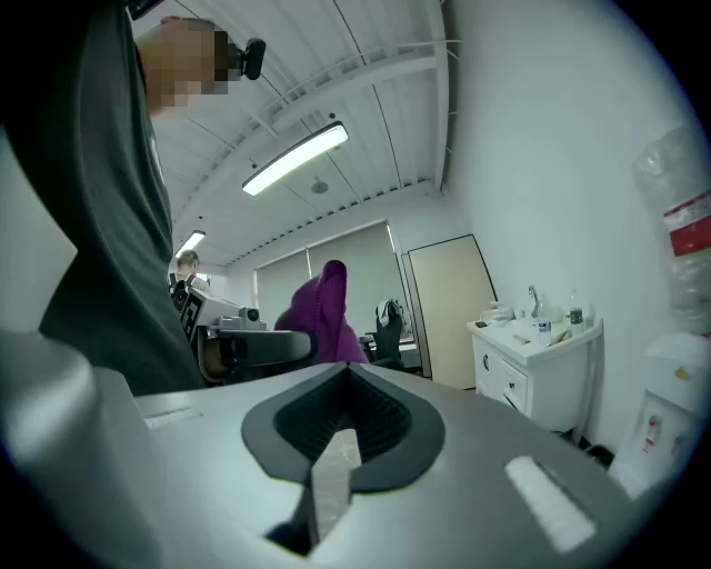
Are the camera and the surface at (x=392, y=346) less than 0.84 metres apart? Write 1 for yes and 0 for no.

0

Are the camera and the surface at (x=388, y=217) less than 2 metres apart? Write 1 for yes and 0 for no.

0

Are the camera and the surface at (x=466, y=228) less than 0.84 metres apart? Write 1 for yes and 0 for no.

0

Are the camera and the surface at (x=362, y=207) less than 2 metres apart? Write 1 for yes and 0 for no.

0

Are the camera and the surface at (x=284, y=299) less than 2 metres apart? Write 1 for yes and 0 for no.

0

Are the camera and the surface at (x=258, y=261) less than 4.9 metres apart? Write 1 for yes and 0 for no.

1

